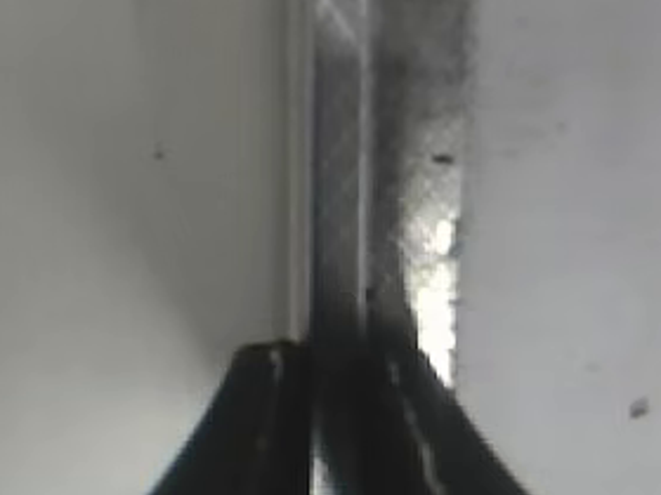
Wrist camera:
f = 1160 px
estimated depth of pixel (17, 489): 12.6 cm.
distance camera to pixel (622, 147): 12.0 cm.
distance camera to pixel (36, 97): 10.9 cm.
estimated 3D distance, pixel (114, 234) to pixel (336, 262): 2.3 cm.
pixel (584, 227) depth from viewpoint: 12.3 cm.
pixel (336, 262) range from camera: 11.8 cm.
